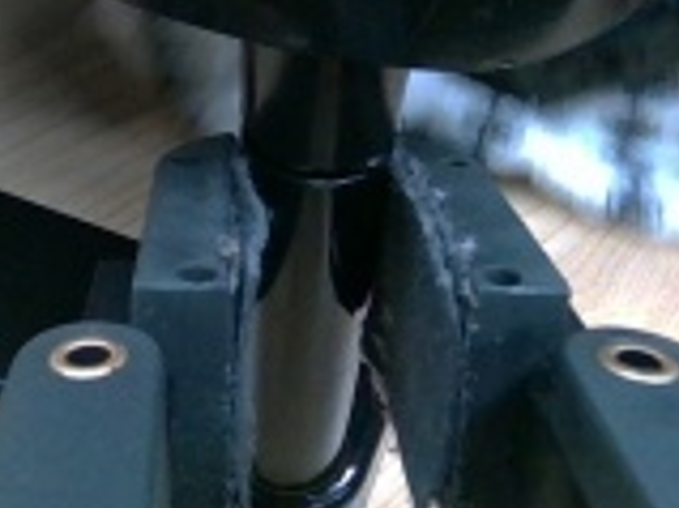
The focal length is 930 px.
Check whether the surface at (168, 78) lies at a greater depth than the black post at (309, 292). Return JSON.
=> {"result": true}
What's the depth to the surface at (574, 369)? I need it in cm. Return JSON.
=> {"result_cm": 7.4}
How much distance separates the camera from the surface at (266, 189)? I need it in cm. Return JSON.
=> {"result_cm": 9.3}
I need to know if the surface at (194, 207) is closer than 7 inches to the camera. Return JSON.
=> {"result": true}
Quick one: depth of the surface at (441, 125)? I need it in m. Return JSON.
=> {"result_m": 0.205}
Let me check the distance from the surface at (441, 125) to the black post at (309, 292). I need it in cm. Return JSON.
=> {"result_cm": 11.4}
